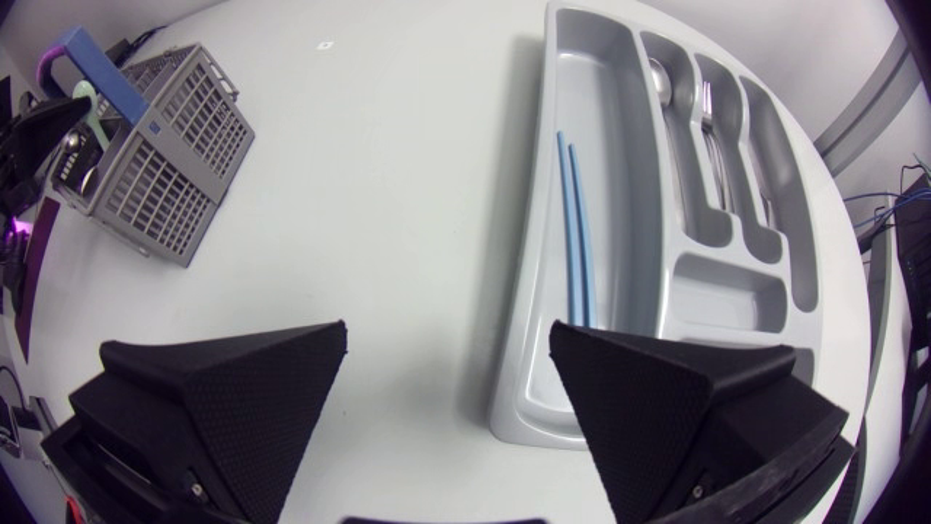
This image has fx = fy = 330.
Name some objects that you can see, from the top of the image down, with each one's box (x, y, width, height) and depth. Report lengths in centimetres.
- gray cutlery tray: [490, 3, 332, 445]; 16.1 cm
- metal spoon: [649, 58, 23, 51]; 24.9 cm
- metal fork: [701, 82, 32, 129]; 23.4 cm
- blue chopstick: [557, 131, 28, 195]; 19.8 cm
- blue chopstick: [569, 144, 27, 184]; 20.0 cm

